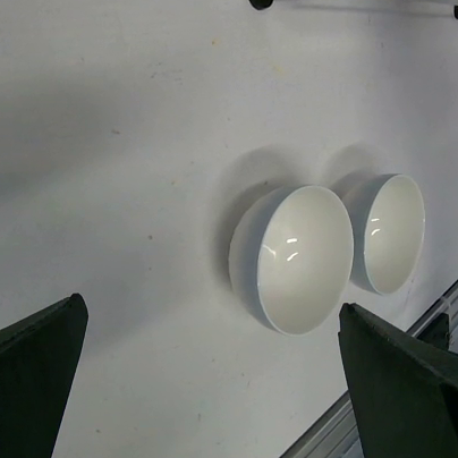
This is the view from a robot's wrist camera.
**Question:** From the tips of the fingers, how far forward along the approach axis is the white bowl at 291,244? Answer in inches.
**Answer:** 7.4 in

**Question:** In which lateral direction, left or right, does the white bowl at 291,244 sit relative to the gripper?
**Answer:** right

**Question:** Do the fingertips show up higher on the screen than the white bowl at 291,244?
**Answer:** no

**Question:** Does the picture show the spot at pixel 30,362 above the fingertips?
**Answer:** no

